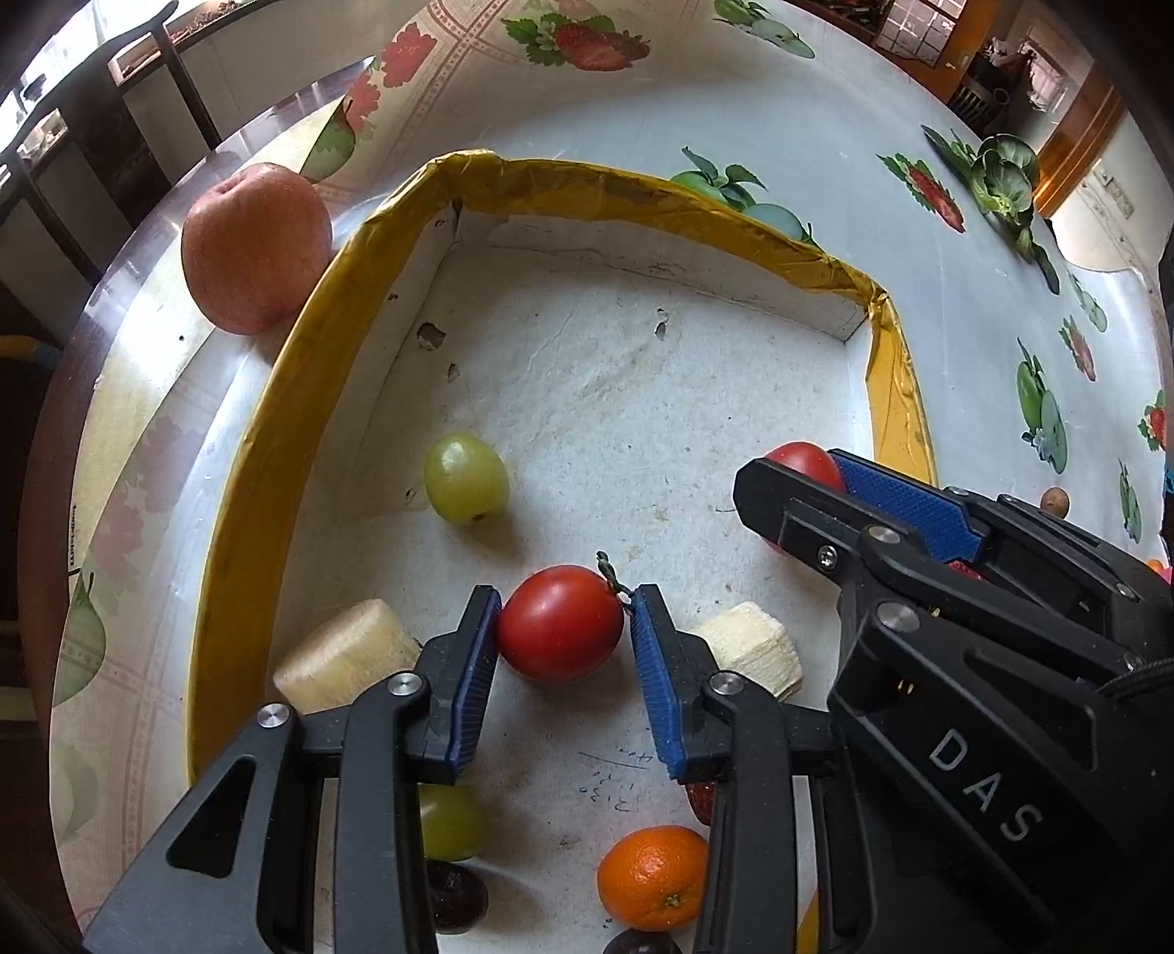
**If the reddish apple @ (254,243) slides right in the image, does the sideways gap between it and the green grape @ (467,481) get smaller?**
Yes.

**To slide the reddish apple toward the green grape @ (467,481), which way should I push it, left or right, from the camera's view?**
Right.

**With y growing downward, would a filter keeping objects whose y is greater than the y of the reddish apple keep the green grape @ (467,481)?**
Yes.

